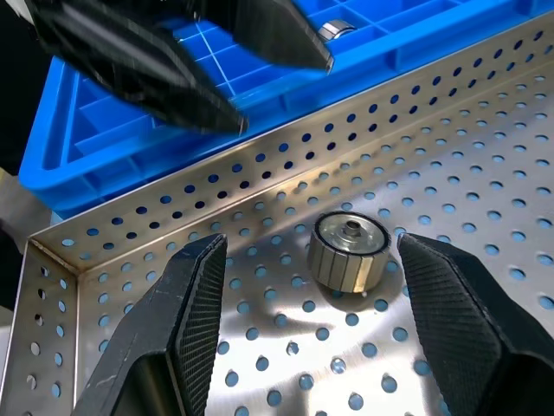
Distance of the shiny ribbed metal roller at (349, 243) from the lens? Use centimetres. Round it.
Around 15 cm
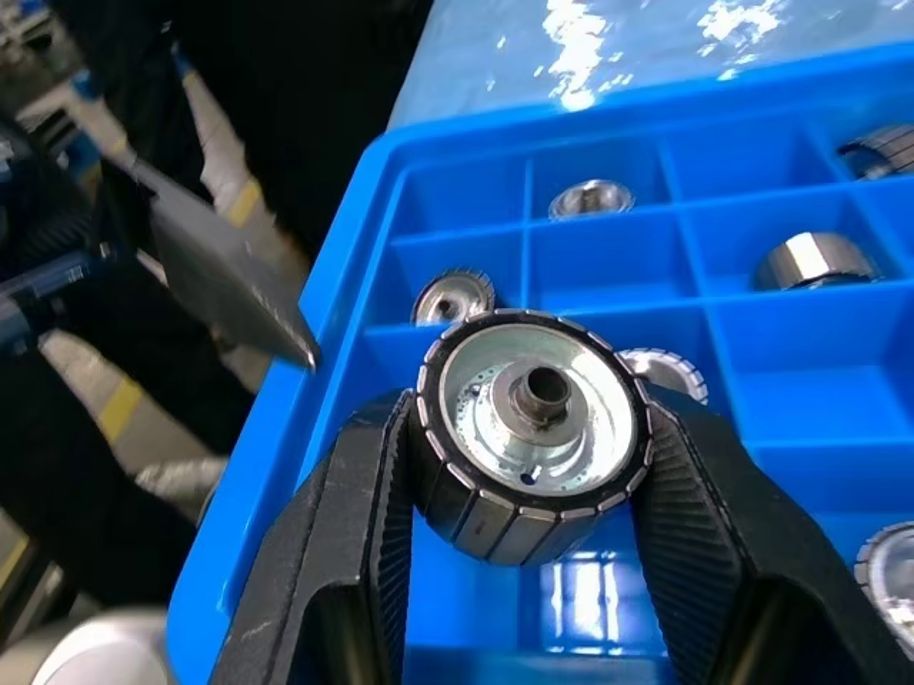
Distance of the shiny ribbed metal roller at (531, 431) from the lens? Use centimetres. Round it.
Around 8 cm
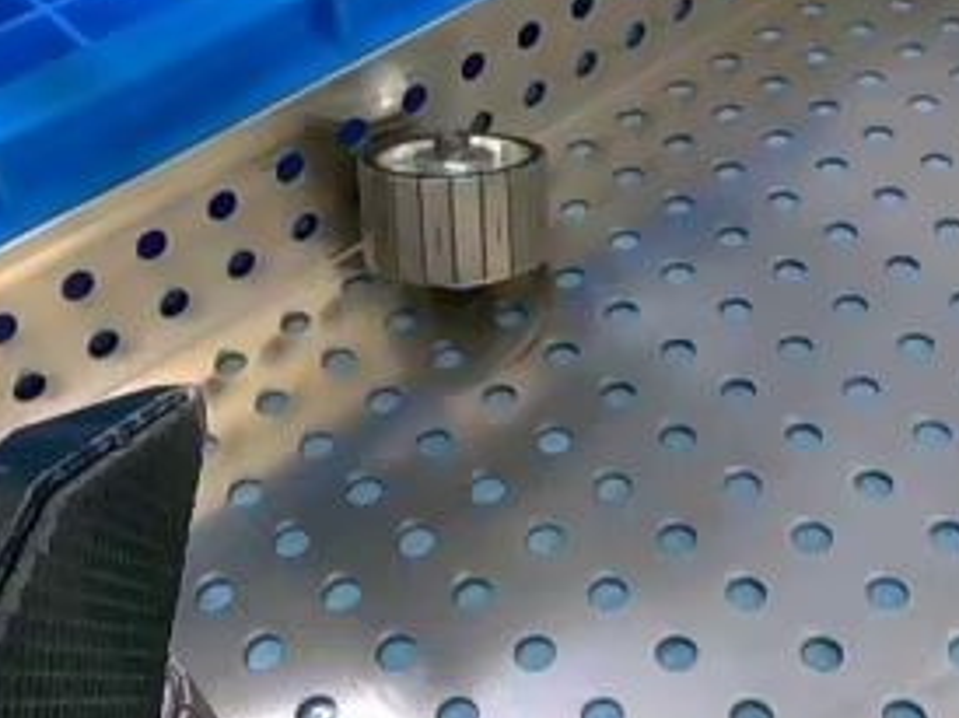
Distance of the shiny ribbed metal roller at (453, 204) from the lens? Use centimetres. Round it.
Around 26 cm
